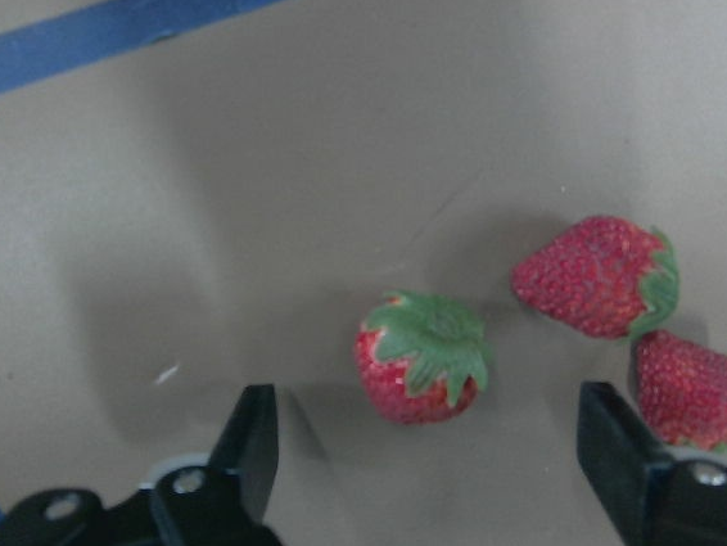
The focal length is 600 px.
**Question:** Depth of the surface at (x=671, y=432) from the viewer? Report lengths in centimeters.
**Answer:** 17.5 cm

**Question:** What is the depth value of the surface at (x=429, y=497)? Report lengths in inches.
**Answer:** 6.9 in

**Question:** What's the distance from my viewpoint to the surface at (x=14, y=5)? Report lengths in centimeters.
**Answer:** 11.4 cm

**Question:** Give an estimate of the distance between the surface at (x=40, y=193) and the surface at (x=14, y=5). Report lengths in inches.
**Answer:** 1.4 in

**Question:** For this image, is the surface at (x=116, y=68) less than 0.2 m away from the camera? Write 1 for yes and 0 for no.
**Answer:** 1

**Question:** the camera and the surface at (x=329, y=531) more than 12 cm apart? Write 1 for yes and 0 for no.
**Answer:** 1

